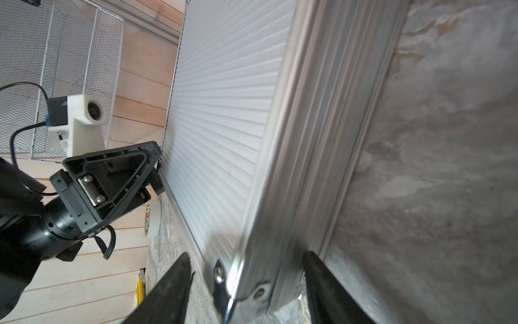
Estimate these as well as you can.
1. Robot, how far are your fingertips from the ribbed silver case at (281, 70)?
0.087 metres
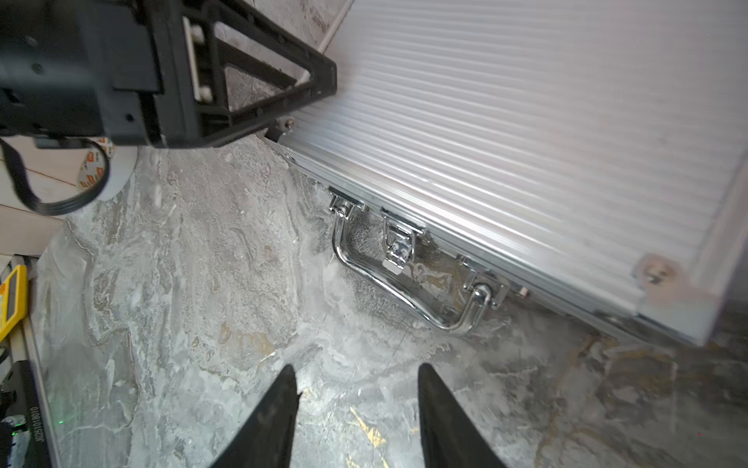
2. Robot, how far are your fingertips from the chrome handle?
0.079 metres
